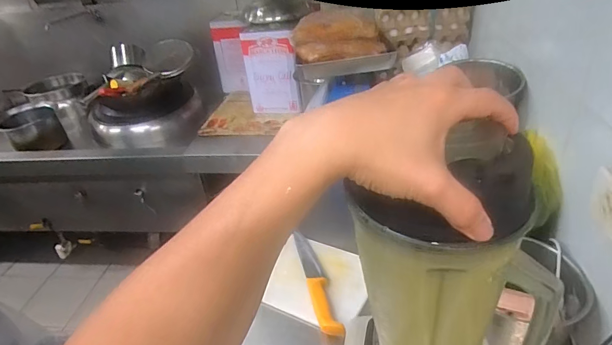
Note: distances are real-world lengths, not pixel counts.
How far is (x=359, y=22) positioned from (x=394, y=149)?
39.54 inches

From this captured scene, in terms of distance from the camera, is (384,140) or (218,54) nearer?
(384,140)

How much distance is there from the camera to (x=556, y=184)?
70.0 cm

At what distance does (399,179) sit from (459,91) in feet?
0.258

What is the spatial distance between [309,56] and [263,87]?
0.668 m

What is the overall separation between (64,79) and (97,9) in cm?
44.2

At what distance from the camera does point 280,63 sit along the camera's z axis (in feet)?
5.383

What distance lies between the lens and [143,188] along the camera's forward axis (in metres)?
1.725

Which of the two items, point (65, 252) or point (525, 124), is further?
point (65, 252)

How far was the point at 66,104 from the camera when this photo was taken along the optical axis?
2.124 metres

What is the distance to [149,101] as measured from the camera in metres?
1.732

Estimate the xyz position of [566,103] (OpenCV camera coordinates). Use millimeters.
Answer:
(448, -118, 665)

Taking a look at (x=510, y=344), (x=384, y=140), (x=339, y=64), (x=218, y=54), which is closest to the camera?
(x=384, y=140)

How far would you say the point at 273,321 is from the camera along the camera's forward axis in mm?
748

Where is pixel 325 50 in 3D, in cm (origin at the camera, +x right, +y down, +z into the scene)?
(5.5, -34.2, 108.5)

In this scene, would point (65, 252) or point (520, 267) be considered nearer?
point (520, 267)

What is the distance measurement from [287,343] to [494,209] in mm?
564

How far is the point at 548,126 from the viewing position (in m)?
0.738

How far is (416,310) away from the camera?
0.328 metres

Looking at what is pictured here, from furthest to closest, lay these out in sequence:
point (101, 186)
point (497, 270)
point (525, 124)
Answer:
point (101, 186) > point (525, 124) > point (497, 270)

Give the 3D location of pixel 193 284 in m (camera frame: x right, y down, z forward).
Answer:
(-0.063, 0.063, 0.217)

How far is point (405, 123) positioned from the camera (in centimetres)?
23.8

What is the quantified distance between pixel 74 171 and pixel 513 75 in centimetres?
163.3
